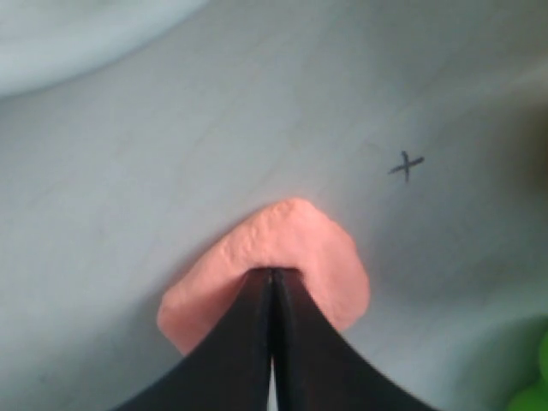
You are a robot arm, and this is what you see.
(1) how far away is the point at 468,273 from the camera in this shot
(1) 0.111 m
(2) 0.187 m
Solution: 1
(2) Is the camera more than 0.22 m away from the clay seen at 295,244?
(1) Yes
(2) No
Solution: 2
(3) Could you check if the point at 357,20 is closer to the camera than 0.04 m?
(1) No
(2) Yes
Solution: 1
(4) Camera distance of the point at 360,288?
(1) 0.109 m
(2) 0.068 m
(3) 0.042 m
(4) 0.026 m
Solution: 1
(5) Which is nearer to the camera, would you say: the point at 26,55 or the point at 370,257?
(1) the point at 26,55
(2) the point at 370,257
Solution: 1
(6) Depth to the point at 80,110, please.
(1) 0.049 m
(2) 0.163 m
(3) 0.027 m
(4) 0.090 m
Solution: 4
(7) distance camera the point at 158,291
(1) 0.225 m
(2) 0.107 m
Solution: 2
